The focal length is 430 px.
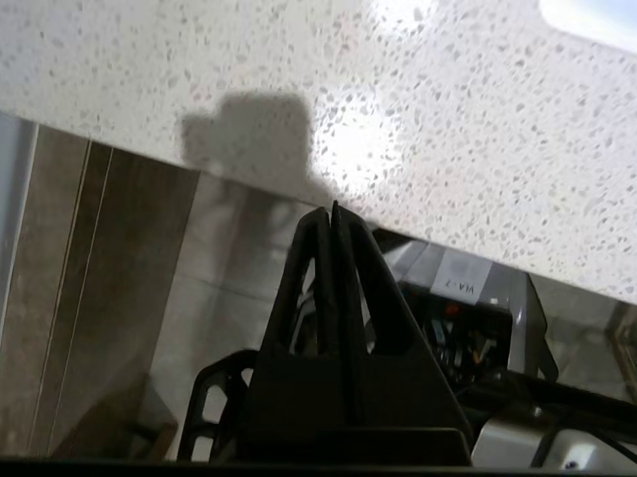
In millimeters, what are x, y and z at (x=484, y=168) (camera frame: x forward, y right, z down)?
(248, 93, -39)

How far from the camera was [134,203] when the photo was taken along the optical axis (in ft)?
2.219

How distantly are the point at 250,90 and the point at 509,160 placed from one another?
0.150 metres

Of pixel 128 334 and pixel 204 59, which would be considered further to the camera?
pixel 128 334

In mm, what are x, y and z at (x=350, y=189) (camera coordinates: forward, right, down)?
(248, 17, -28)

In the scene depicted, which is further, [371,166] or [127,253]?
[127,253]

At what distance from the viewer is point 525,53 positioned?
0.237 m

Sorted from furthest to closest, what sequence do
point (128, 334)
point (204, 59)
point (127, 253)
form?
1. point (128, 334)
2. point (127, 253)
3. point (204, 59)

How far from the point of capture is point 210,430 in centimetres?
36.0

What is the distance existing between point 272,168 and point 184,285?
3.207 ft

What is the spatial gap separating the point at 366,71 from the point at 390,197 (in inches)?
2.76

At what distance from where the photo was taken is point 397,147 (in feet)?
0.801

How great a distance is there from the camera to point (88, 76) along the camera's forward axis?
0.759 ft

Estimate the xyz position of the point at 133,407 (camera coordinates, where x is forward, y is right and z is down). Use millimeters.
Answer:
(1131, -502, 458)

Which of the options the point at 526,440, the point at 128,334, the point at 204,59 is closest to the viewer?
the point at 204,59

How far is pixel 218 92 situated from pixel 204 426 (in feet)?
0.900

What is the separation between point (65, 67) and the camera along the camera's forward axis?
23.0cm

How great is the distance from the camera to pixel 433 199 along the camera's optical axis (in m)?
0.250

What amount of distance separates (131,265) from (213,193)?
36.8cm

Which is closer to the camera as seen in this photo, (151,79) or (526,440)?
(151,79)

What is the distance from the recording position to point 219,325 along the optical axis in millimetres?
1178

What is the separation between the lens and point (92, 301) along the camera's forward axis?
63.4 cm

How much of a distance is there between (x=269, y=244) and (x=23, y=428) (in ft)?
2.223
